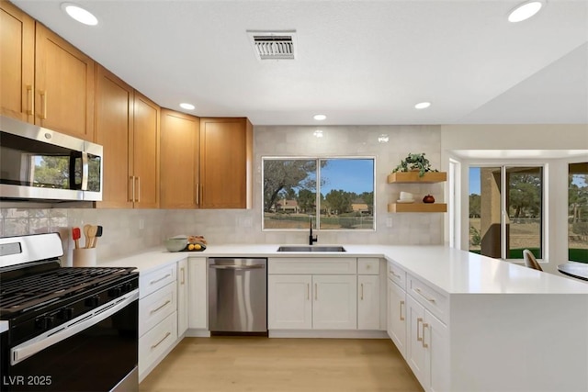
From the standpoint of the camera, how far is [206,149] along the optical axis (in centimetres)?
334

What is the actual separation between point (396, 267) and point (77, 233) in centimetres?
255

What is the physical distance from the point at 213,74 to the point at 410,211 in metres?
2.48

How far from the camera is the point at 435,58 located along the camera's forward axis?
1958mm

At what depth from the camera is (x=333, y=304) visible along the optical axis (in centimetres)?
299

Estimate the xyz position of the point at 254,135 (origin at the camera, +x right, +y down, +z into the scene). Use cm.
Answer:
(-48, -75, 371)

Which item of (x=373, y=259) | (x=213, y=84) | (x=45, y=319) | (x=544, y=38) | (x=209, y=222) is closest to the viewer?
(x=45, y=319)

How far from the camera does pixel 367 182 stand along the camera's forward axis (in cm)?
375

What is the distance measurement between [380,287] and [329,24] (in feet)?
7.85

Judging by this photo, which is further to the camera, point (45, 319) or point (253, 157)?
point (253, 157)

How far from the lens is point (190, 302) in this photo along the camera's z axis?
9.84ft

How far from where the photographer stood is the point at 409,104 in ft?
9.37

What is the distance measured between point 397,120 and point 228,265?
2.46 meters

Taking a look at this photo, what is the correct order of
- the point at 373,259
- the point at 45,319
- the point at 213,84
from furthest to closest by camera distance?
the point at 373,259, the point at 213,84, the point at 45,319

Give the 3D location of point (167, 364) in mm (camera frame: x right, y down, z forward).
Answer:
(-1065, 1425, 2523)

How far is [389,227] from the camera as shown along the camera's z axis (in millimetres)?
3658

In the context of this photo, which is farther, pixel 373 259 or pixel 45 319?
pixel 373 259

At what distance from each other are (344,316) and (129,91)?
2.83 m

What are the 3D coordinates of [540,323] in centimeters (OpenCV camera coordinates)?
(134, 69, 162)

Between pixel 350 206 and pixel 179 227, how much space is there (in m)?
2.13

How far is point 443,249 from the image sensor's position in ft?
10.9

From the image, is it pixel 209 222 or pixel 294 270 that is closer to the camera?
pixel 294 270

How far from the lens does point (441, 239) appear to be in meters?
3.64
